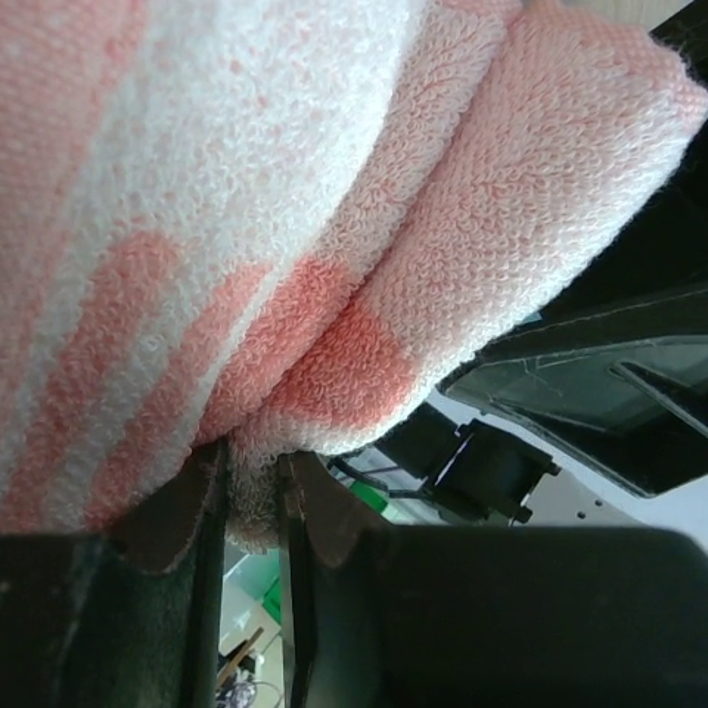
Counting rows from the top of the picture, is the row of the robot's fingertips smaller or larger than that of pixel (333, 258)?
larger
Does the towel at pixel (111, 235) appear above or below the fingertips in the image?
above
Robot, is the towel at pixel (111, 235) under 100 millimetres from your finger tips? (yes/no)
yes
